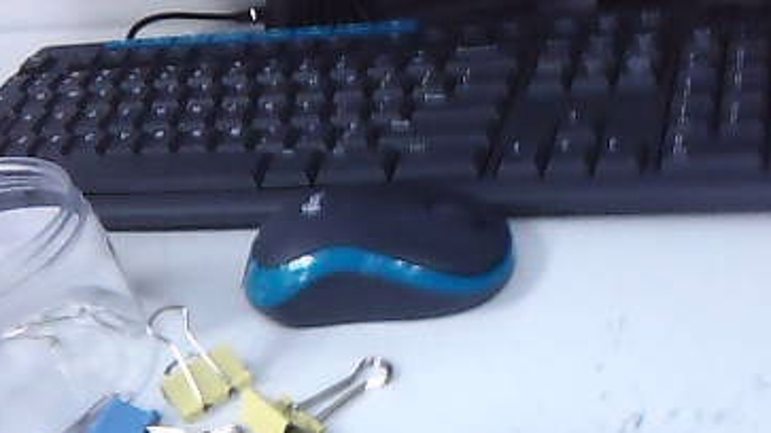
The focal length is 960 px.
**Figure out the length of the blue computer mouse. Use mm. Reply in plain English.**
Probably 91 mm.

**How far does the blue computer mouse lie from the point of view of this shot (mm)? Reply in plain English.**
About 324 mm from the camera.

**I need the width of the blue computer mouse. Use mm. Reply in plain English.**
48 mm wide.

